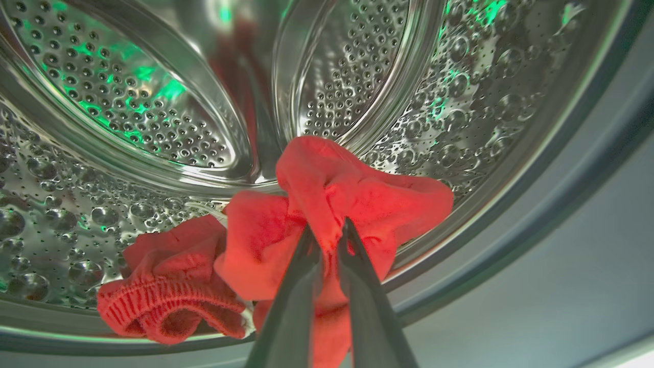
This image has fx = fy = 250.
> Guess how far the spot at pixel (188, 49) is from the lens. (Unit: mm) Just the number.
259
> How distant is the spot at pixel (77, 90) from the spot at pixel (78, 29), in mm? Just the number.
60
> What depth would a depth sensor at the camera report for the spot at pixel (95, 58), in mm? Just the number.
244
